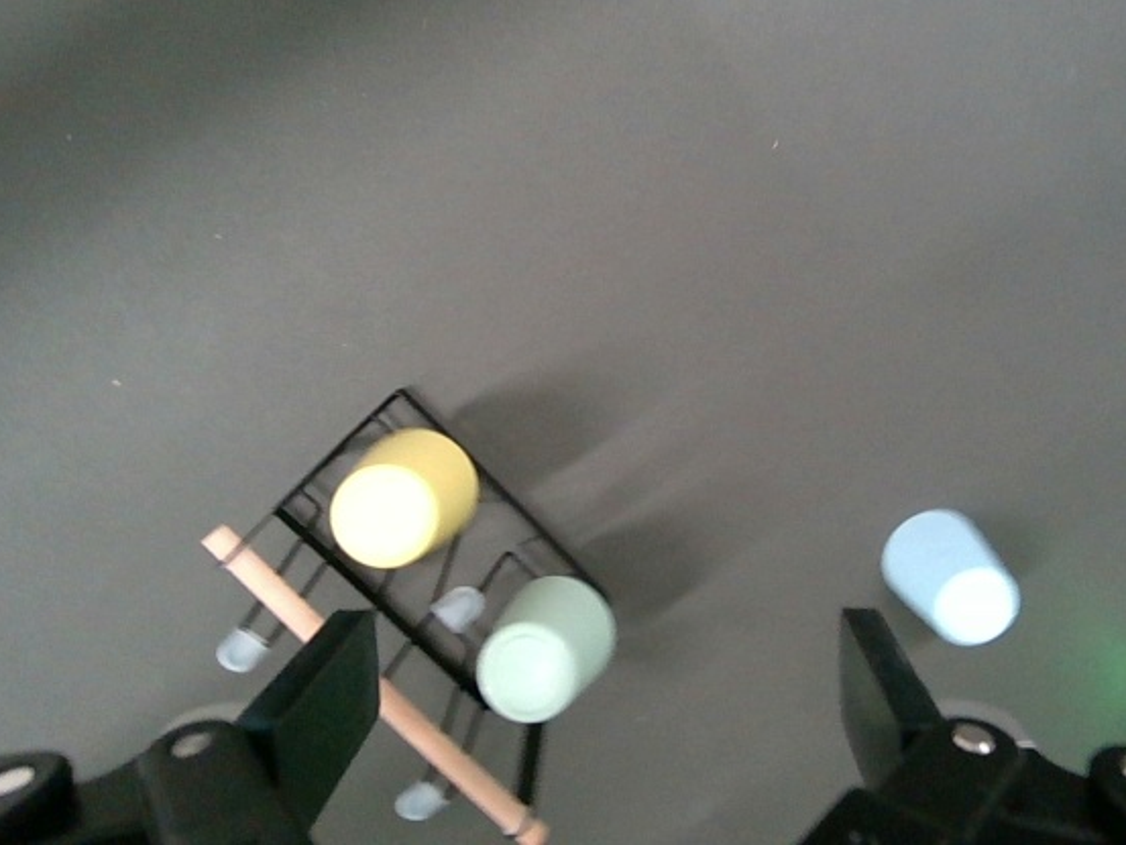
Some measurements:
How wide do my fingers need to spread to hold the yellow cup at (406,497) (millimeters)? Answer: approximately 65 mm
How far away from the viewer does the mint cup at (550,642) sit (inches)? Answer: approximately 17.4 in
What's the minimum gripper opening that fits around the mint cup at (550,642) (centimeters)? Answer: approximately 6.3 cm
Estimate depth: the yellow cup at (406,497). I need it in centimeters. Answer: approximately 42.9 cm
